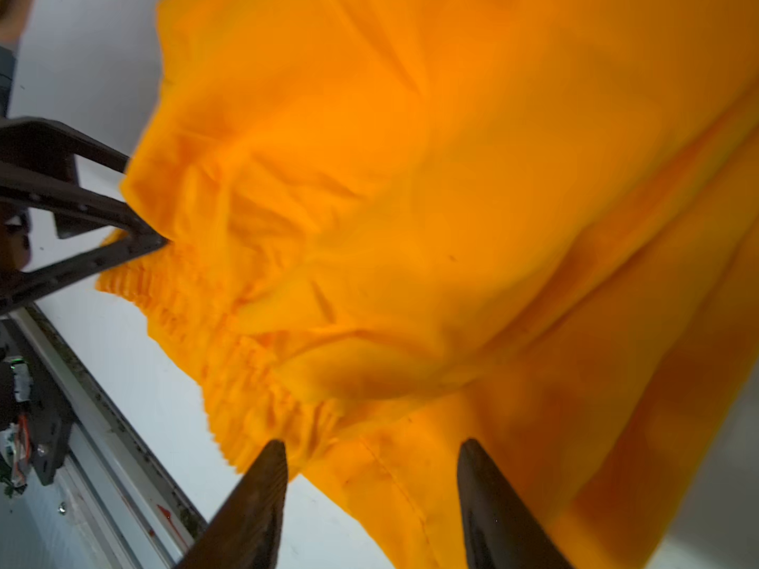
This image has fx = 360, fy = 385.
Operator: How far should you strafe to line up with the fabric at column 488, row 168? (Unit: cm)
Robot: right: 3.4 centimeters
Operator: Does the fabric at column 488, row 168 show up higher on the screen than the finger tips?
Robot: yes
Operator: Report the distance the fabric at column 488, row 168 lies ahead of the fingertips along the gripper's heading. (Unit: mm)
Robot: 38 millimeters
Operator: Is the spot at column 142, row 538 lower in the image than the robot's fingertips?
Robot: yes
